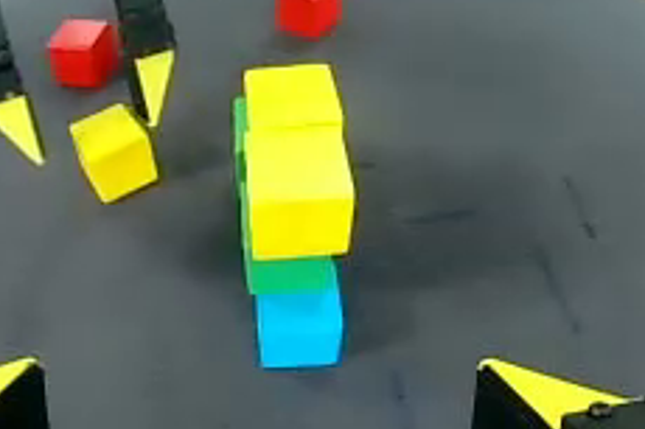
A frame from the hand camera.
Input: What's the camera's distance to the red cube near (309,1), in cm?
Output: Approximately 35.5 cm.
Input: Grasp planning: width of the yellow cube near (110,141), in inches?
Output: Approximately 1.3 in.
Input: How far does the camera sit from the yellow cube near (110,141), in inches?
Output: Approximately 10.6 in.
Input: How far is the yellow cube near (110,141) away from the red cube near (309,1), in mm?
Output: Approximately 157 mm.
